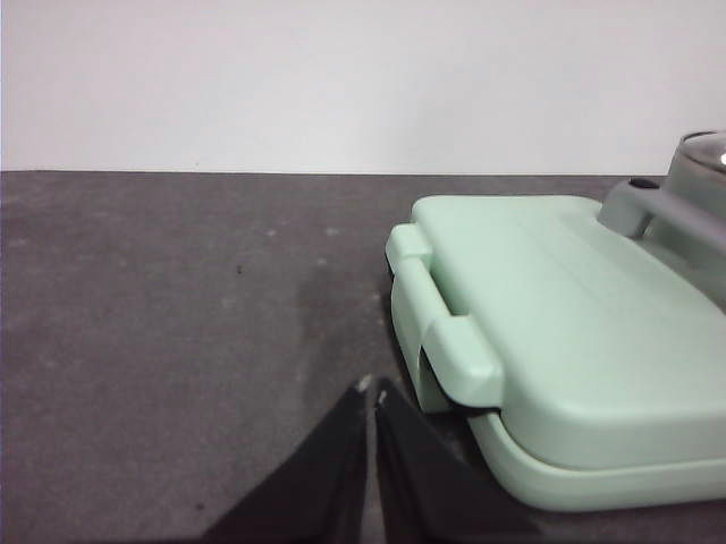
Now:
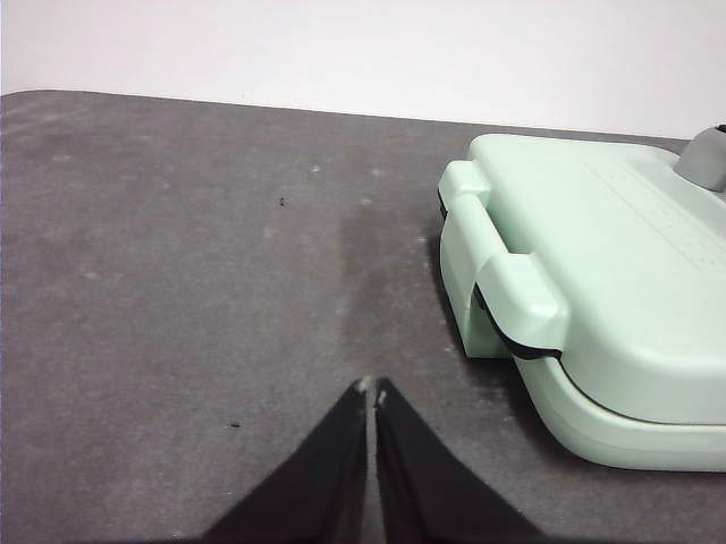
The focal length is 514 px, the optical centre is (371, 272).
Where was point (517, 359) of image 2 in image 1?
[465, 415]
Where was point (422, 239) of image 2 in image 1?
[376, 296]
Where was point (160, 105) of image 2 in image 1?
[115, 179]
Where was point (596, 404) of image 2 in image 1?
[532, 456]
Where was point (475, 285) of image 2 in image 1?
[421, 348]
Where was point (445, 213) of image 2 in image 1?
[392, 276]
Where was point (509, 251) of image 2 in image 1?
[451, 313]
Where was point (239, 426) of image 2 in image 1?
[204, 507]
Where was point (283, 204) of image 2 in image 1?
[240, 272]
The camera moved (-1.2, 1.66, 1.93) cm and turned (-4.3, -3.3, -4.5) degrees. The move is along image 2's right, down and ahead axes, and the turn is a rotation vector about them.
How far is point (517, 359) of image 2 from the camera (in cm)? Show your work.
Match in image 1: (465, 415)
Lens distortion: small
Corrected for the turn = (465, 415) rotated by (4.3, 3.3, 4.5) degrees = (484, 384)
Shift in x = 484 - 517 = -33 px
Pixels from centre = 484 - 371 = 113 px
Depth = (focal length * move right - pixels from centre * move ahead) / shift = (514 * (-1.2) - 113 * 1.93) / (-33) = (-616.8 - 218.09) / (-33) = -834.89 / (-33) = 25.3 cm
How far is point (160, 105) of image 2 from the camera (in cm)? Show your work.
Match in image 1: (115, 179)
Lens distortion: small
Corrected for the turn = (115, 179) rotated by (4.3, 3.3, 4.5) degrees = (156, 123)
Shift in y = 123 - 105 = 18 px
Pixels from centre = 123 - 272 = -149 px
Depth = (focal length * move down - pixels from centre * move ahead) / shift = (514 * 1.66 - (-149) * 1.93) / 18 = (853.24 - (-287.57)) / 18 = 1140.81 / 18 = 63.4 cm
